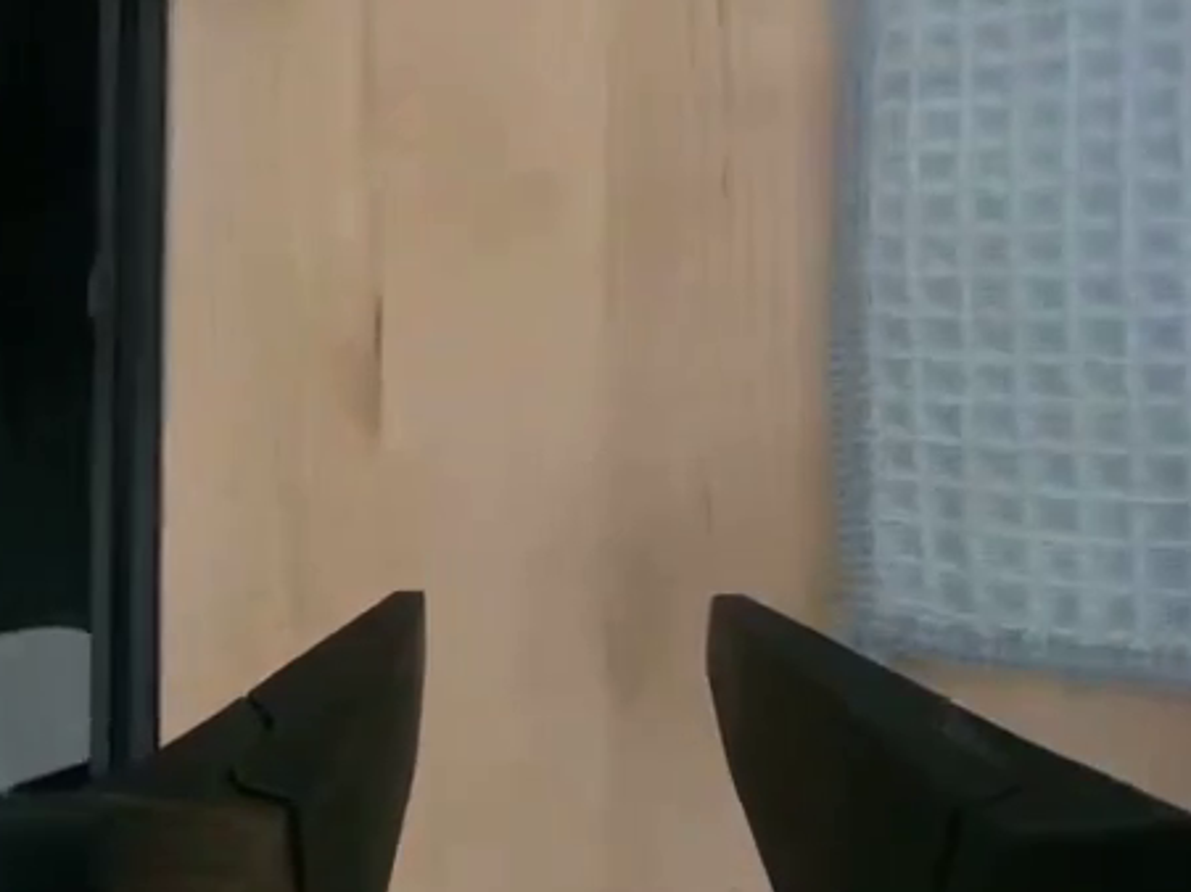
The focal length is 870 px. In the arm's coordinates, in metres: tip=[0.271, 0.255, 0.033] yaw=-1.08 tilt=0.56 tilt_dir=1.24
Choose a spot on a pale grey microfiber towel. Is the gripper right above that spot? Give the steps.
Pale grey microfiber towel: at (1094, 352)
Spot straight below the gripper: (664, 596)
Error right in the picture ≈ 0.065 m
Error up in the picture ≈ 0.039 m
Picture right, in the arm's axes = (cos(yaw), sin(yaw)) = (cos(-1.08), sin(-1.08)) = (0.471, -0.882)
Picture up, in the arm's axes = (-sin(yaw), cos(yaw)) = (0.882, 0.471)
Move = error right · picture right + error up · picture up = 0.065 · (0.471, -0.882) + 0.039 · (0.882, 0.471) = (0.065, -0.039) m
Target = tip + move = (0.271, 0.255) + (0.065, -0.039) = (0.336, 0.216) m
Length of the move = √(0.065² + (-0.039)²) = 0.076 m
Lined up (within 0.02 m)? 0.076 ≥ 0.02, so no
